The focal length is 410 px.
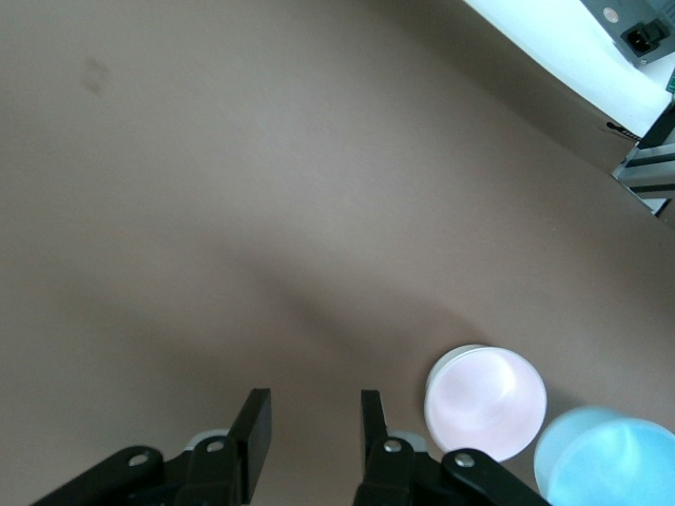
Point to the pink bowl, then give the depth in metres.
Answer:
[485,403], 0.434 metres

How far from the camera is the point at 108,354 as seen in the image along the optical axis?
43.2 cm

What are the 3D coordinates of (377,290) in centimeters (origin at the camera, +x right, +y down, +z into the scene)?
(3.9, 3.5, 43.8)

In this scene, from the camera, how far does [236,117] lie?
1.357ft

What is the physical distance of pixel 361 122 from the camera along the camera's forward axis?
0.419 m

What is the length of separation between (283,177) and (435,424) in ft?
0.966

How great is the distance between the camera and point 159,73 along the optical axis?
1.330 ft

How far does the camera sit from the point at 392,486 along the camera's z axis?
95 millimetres

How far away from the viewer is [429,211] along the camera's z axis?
1.415ft

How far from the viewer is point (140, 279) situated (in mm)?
425

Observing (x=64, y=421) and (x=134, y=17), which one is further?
(x=64, y=421)

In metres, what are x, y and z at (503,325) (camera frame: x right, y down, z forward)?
(0.179, 0.074, 0.448)

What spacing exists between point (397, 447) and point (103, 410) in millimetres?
435

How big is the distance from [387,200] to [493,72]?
0.171 m

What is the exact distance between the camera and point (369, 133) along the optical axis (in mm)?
421

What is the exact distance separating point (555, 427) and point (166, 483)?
0.435 meters

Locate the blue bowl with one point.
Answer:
(606, 462)

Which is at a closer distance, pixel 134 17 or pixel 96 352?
pixel 134 17

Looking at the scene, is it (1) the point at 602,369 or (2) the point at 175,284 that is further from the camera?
(1) the point at 602,369
